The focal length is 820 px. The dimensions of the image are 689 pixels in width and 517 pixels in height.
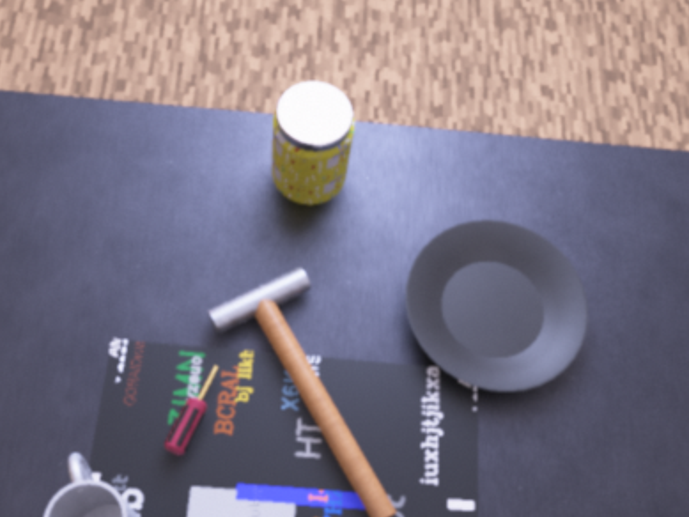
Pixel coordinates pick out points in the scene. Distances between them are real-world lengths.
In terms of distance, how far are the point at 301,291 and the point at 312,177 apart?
0.406ft

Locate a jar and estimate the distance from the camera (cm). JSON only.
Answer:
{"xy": [312, 142], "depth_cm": 85.0}

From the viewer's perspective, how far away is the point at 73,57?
6.258 feet

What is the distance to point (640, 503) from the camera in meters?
0.84

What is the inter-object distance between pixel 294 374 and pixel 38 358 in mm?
266

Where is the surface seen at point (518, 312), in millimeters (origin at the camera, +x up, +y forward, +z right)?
(-60, 914, 194)

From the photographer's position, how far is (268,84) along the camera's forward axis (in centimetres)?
192.6

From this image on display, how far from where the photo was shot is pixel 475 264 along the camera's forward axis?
93.5 cm

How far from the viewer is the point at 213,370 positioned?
33.18 inches

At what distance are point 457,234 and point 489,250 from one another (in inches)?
1.67

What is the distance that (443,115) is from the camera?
76.08 inches

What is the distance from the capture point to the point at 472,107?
1.95 meters

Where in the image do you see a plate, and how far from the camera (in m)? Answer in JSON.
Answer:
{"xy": [496, 305], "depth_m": 0.915}

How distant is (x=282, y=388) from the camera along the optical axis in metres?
0.85

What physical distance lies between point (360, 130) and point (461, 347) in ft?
0.99

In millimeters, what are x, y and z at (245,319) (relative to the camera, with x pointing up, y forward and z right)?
(-65, 869, -105)
